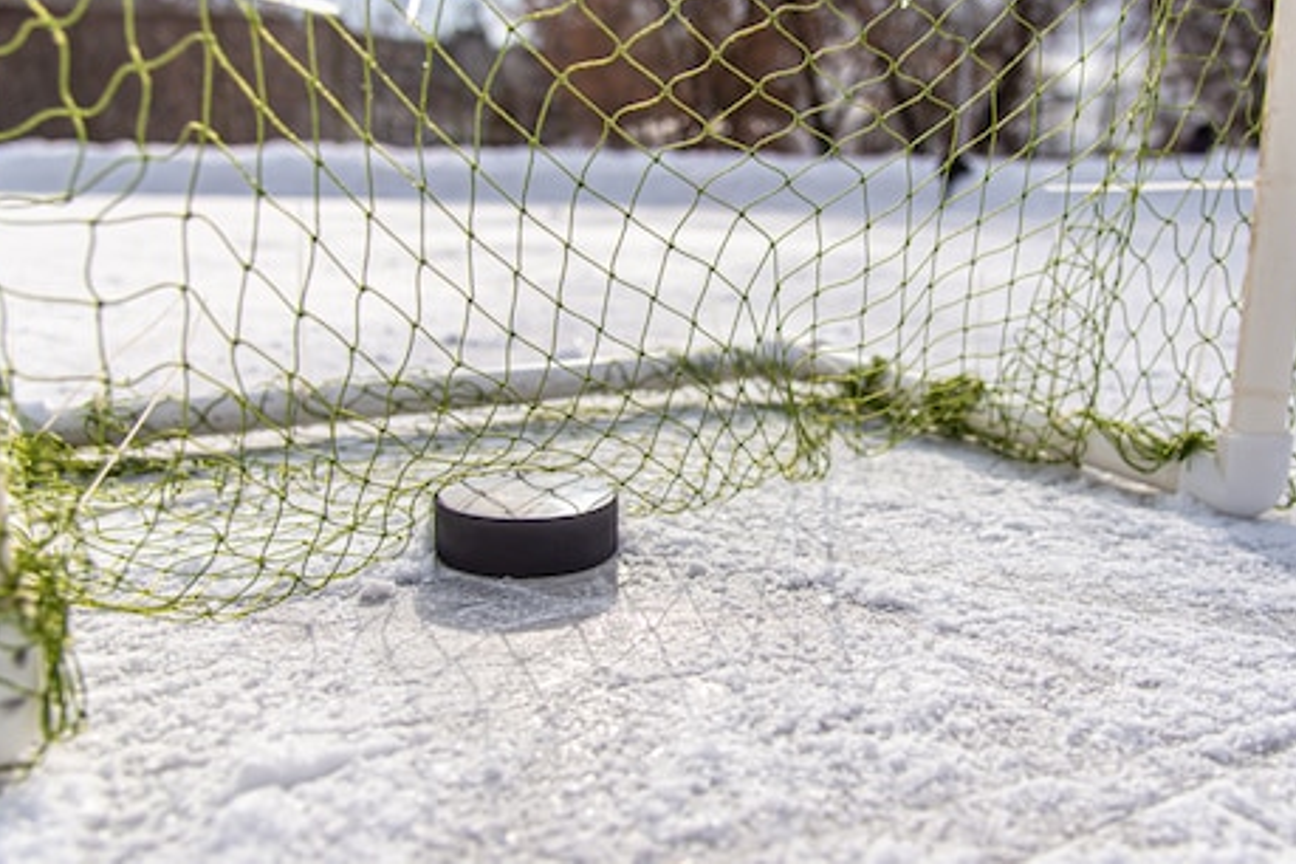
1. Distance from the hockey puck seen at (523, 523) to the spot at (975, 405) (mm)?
281 millimeters
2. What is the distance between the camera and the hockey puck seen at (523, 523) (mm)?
583 millimeters
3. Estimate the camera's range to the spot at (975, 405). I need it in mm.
760 millimeters
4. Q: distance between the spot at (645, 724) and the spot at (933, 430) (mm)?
318 millimeters
